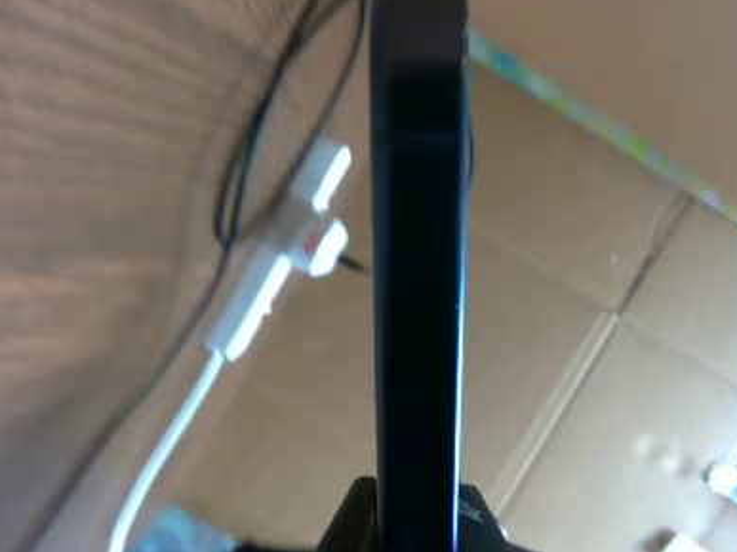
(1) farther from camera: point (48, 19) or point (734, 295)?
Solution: Point (734, 295), I'd say.
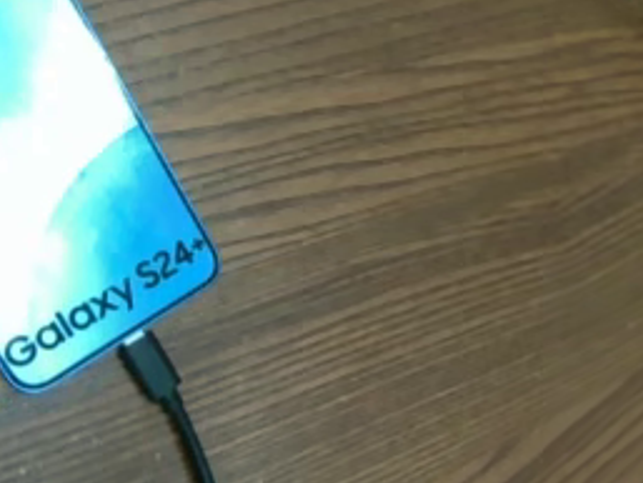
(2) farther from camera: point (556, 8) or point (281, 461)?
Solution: Point (556, 8), I'd say.
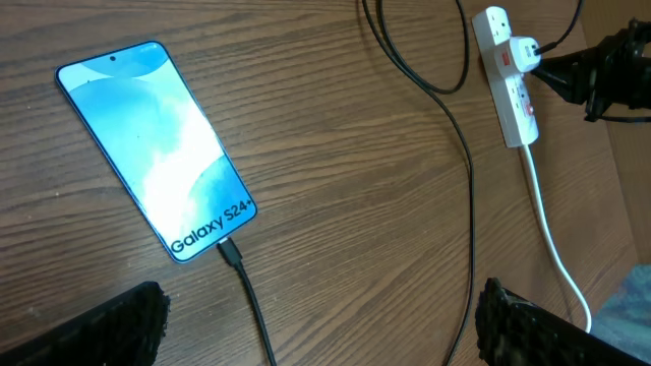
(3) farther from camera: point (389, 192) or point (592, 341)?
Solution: Point (389, 192), I'd say.
